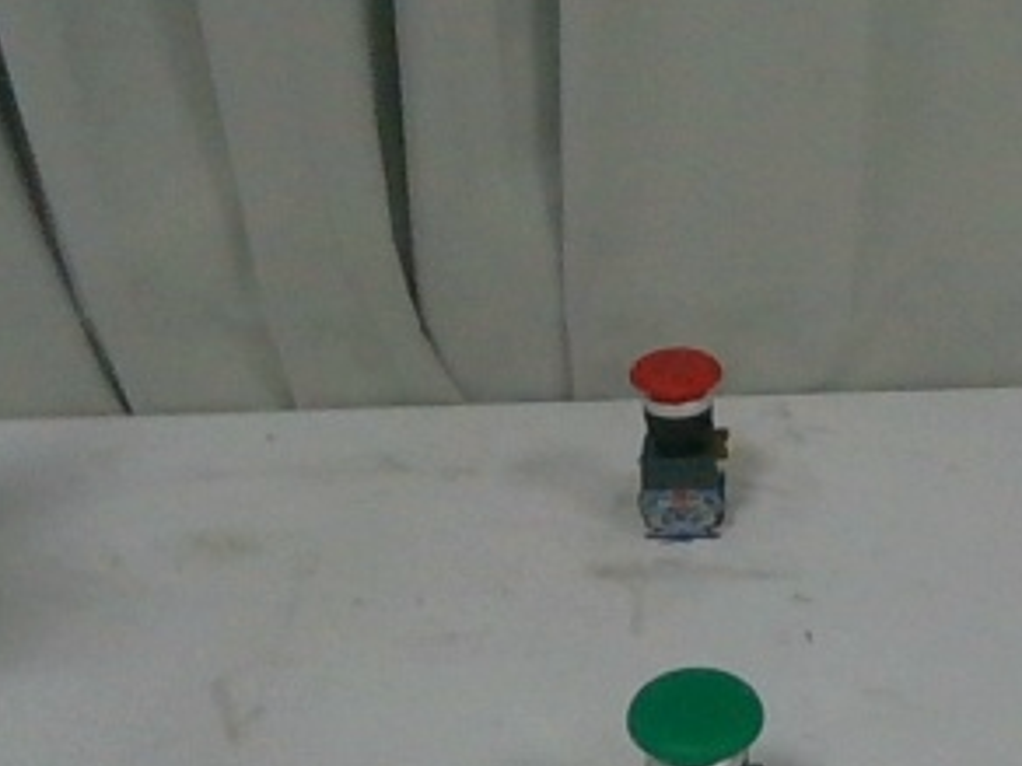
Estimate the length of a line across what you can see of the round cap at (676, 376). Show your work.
Actual size ~ 3.6 cm
Endpoints: (631, 376), (719, 376)
Size in the image = 719 - 631 = 88 px
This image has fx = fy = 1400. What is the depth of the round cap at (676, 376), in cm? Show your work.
Depth = focal length * actual size / size in the image = 1400 * 3.6 / 88 = 57.3 cm
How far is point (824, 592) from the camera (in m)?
0.565
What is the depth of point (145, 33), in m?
0.595
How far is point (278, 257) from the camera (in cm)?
65.0
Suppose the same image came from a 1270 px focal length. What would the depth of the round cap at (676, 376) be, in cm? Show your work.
Depth = focal length * actual size / size in the image = 1270 * 3.6 / 88 = 52.0 cm
